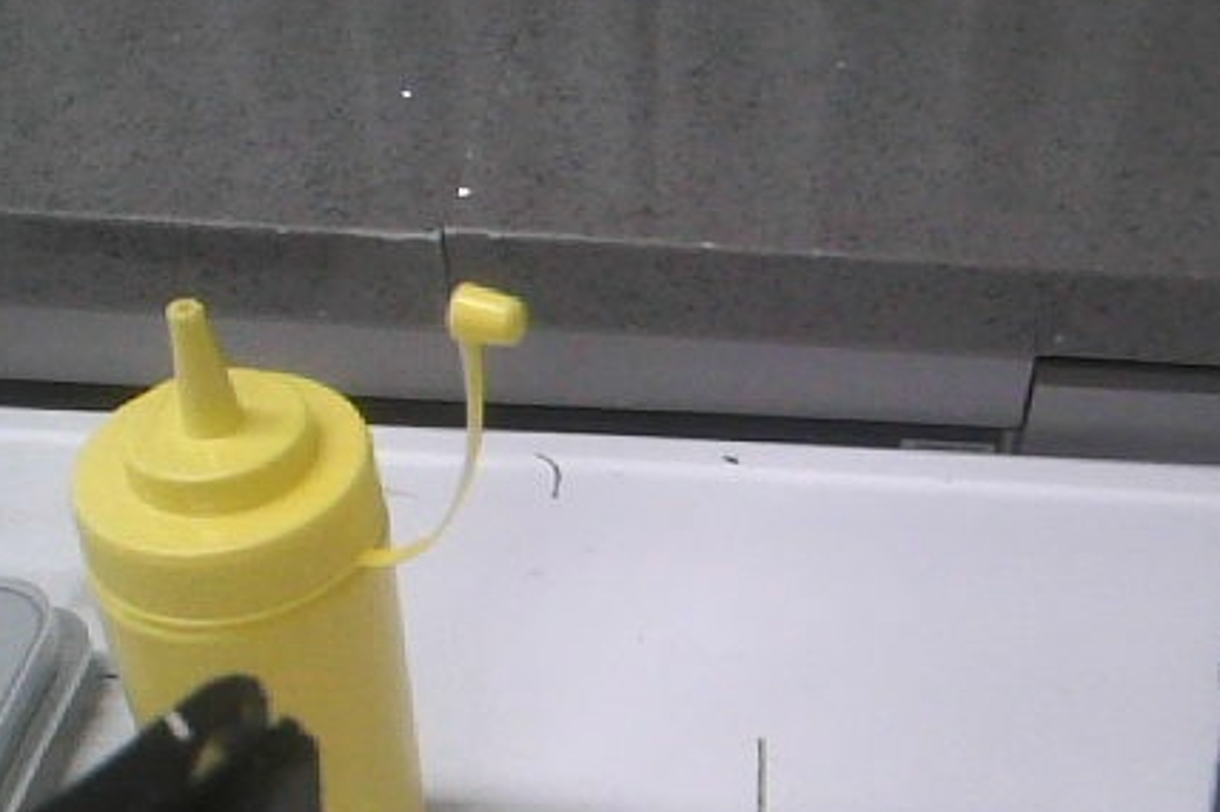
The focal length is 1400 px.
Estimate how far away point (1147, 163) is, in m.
0.569
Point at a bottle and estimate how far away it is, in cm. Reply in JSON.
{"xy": [229, 494], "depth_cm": 27.8}
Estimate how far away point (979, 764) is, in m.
0.440
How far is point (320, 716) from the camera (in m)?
0.309
